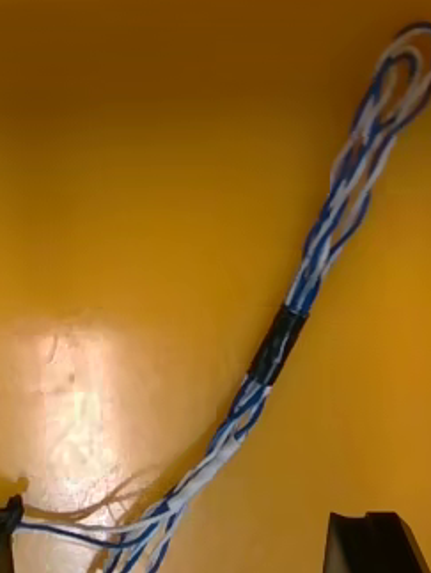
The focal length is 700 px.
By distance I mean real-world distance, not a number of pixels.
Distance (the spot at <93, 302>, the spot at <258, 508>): 6 cm
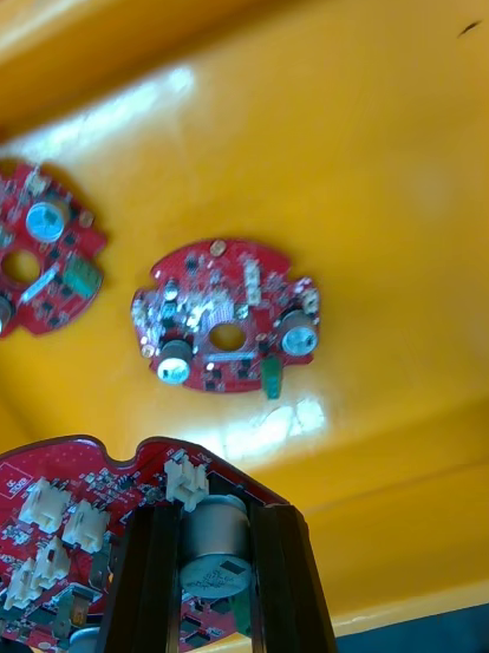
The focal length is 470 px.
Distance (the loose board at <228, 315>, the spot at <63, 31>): 14 cm
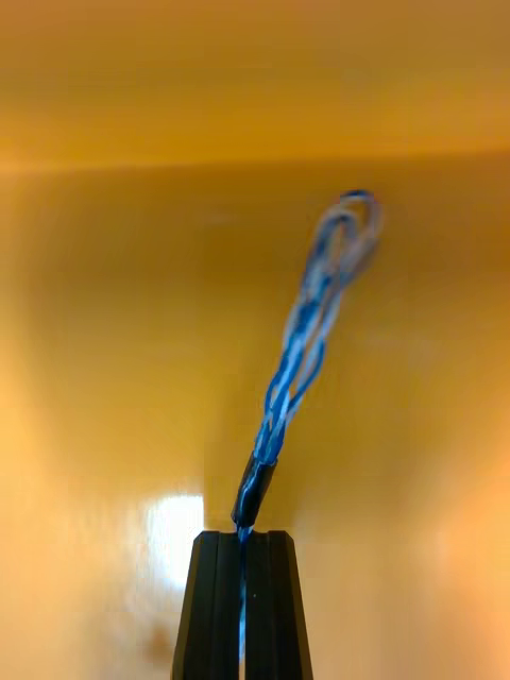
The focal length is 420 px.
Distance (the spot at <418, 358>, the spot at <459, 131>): 5 cm
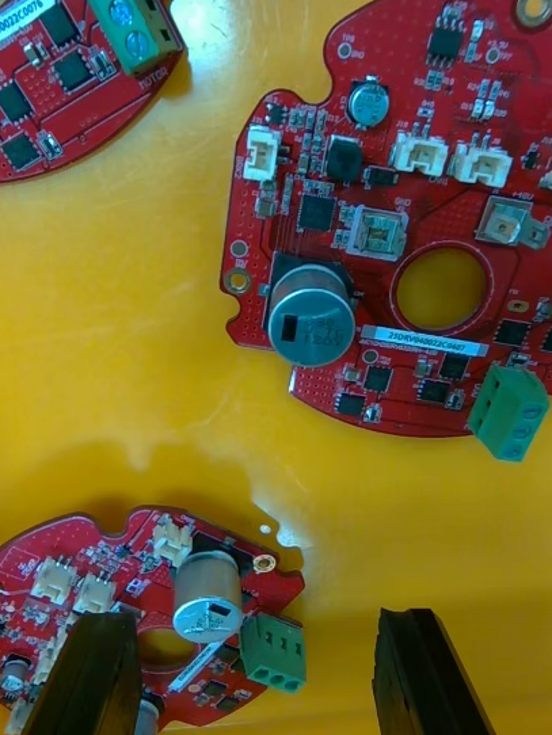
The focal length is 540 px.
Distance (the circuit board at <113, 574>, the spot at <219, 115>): 11 cm
